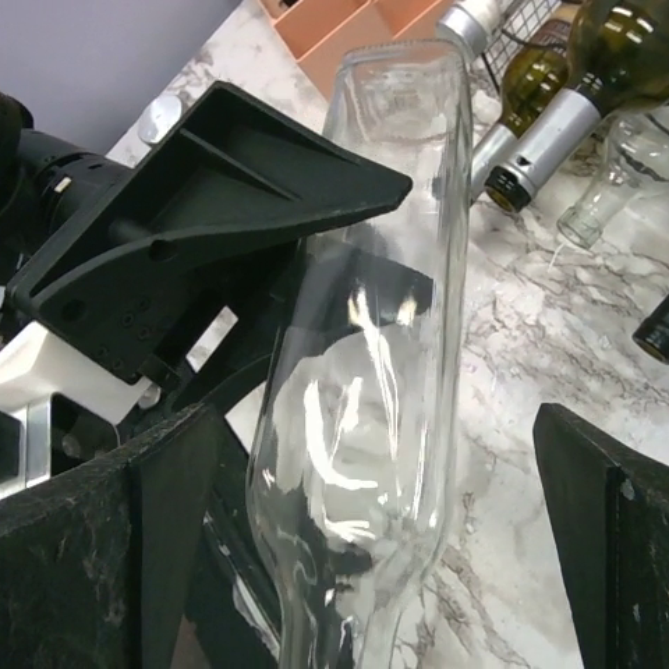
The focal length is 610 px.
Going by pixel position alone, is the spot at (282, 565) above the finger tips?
no
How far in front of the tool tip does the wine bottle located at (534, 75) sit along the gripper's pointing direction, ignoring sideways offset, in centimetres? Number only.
35.0
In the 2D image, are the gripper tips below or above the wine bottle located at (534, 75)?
below
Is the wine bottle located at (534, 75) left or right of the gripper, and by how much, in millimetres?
right by 104
